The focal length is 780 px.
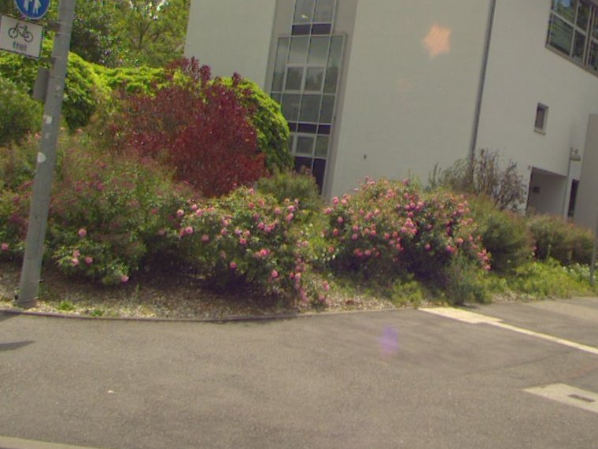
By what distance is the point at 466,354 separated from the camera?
7.86m

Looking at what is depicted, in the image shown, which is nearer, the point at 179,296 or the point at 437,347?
the point at 437,347

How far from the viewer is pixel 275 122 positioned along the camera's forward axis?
22.8m

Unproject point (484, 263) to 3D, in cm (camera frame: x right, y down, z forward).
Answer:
(295, 59, 1208)

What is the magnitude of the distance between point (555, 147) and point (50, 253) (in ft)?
80.8

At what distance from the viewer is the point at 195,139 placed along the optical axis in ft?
36.2

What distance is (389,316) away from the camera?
31.2 feet

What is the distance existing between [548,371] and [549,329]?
251cm

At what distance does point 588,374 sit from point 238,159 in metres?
5.79

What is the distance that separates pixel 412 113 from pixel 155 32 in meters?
29.4

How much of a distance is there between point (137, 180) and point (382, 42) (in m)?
20.4

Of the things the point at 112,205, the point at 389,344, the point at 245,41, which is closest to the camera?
the point at 389,344

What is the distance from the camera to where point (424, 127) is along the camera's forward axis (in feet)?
86.6

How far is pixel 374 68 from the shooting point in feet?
92.2

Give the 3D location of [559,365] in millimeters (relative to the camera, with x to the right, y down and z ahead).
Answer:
(2752, 1437, 7987)

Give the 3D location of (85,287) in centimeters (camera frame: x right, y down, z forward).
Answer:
(-224, 65, 858)

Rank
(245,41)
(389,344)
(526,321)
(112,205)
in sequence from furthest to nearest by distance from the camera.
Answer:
(245,41), (526,321), (112,205), (389,344)

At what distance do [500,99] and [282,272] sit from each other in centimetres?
1954

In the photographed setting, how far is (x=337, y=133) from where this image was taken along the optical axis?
1154 inches

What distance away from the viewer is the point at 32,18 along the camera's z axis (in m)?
7.26

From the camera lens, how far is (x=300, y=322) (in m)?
8.43

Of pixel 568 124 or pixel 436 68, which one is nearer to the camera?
pixel 436 68

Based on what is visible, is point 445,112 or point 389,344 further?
point 445,112
